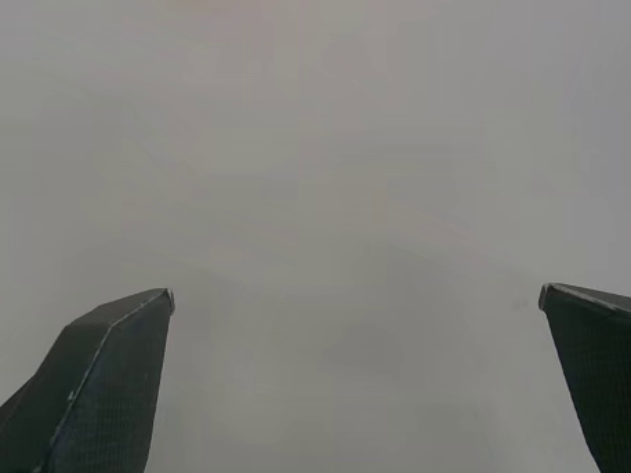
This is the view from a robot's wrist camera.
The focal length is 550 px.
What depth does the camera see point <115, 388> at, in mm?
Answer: Approximately 70 mm
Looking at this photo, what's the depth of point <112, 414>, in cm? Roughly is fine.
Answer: Approximately 7 cm
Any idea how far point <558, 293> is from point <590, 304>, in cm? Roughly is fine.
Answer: Approximately 1 cm
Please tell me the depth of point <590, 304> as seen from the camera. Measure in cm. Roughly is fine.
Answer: Approximately 9 cm
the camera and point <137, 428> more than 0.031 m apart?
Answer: Yes
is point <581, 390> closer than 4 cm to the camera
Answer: No
